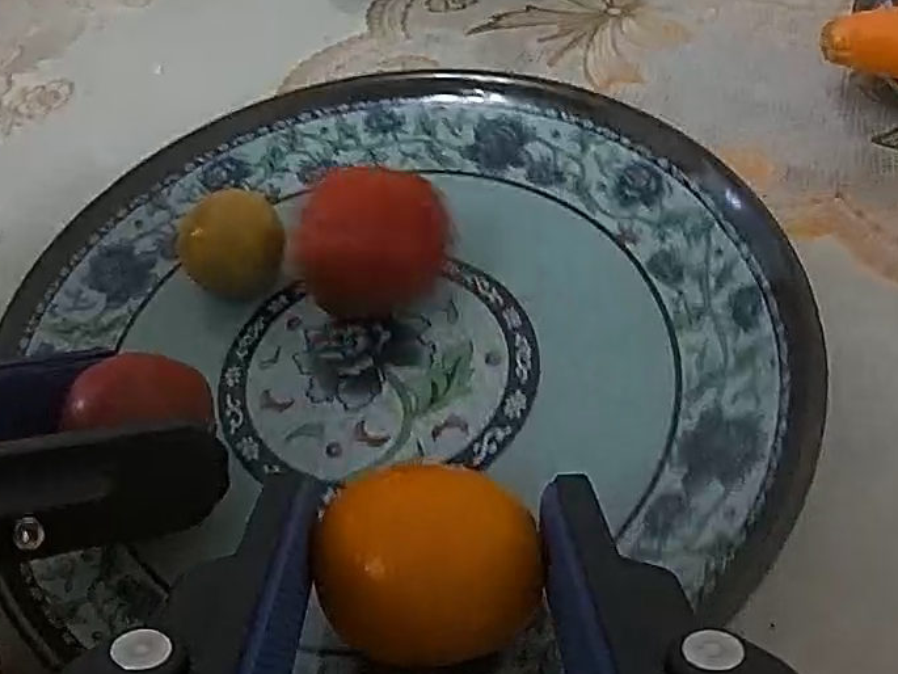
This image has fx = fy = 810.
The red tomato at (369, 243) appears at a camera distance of 16.3 centimeters.
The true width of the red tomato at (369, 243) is 3.2 centimeters.
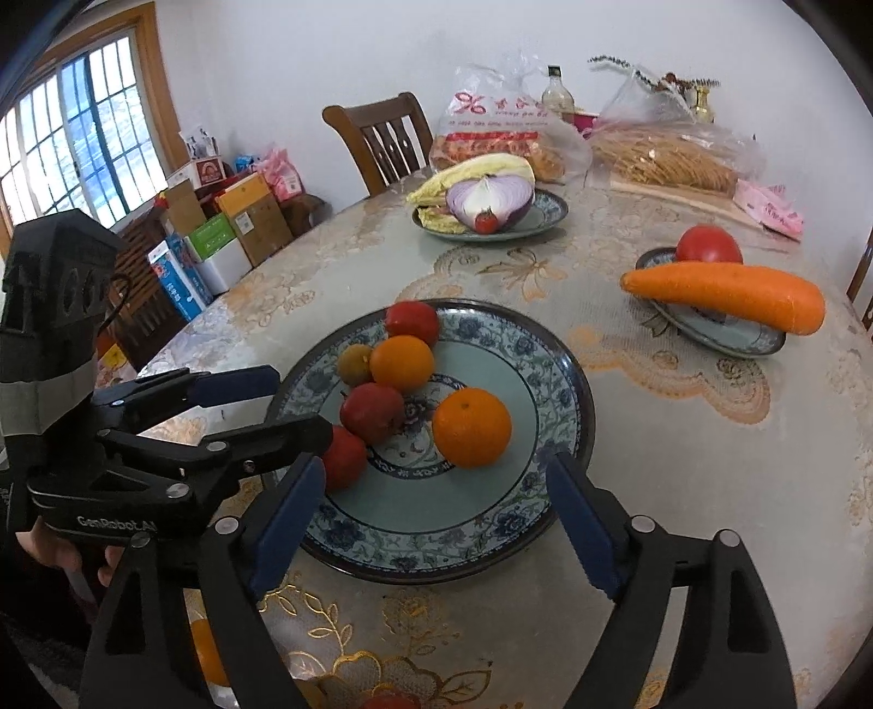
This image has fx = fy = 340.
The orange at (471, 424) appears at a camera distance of 13.5 centimeters.
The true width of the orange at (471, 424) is 3.3 centimeters.
